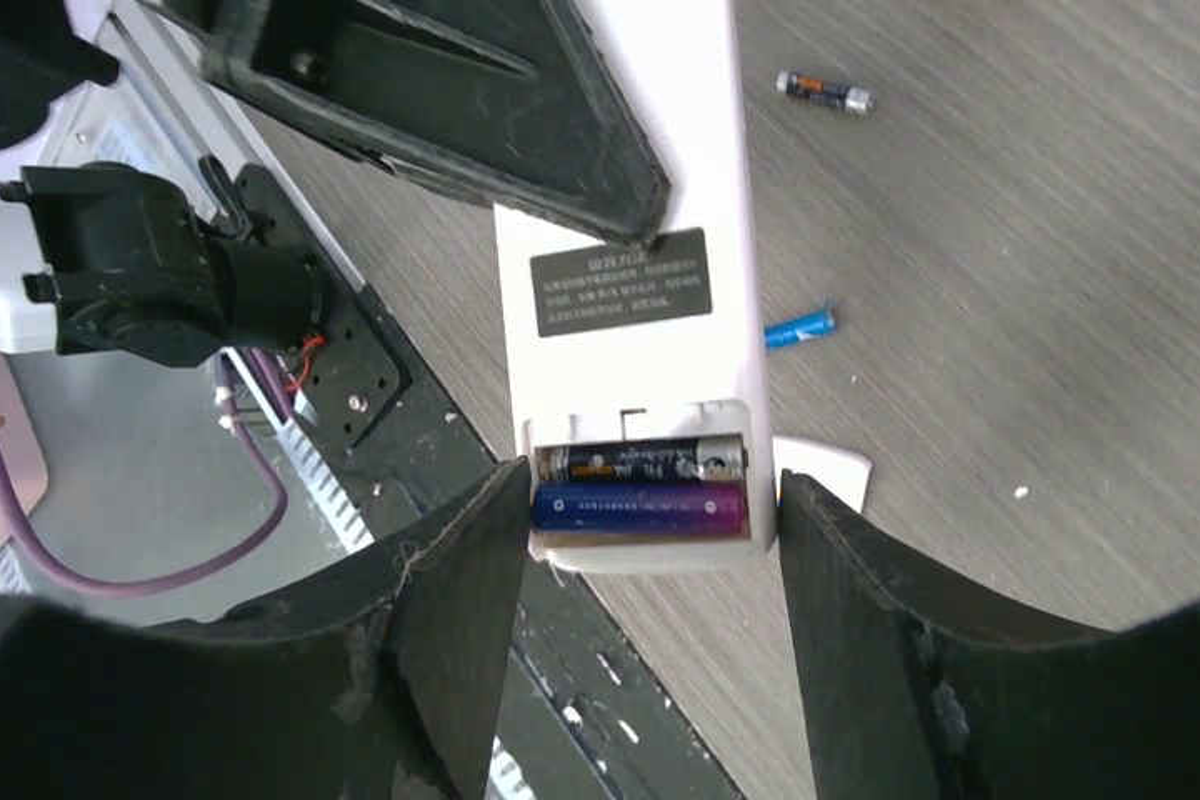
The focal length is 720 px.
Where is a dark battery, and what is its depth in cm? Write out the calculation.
Pixel: (705, 459)
Edges: (538, 464), (743, 458)
Size in pixels = √((743 − 538)² + (464 − 458)²) = 205 px
Physical size ≈ 4.2 cm
Distance = focal length × physical size ÷ size in pixels = 720 × 4.2 ÷ 205 = 14.8 cm
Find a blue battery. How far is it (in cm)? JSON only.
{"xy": [812, 325], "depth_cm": 31.2}
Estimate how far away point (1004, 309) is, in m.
0.287
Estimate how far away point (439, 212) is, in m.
0.413
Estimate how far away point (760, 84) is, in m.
0.328
